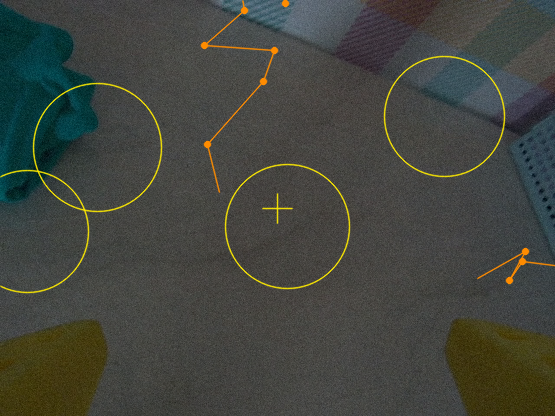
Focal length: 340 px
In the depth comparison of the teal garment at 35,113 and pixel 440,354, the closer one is the teal garment at 35,113.
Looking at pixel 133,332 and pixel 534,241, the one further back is pixel 534,241.
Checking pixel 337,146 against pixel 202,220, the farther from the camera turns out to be pixel 337,146.
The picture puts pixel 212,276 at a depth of 30 cm.
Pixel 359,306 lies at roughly 34 cm from the camera.
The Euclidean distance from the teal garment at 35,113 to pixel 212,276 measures 18 cm.
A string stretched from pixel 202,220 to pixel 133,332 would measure 11 cm.
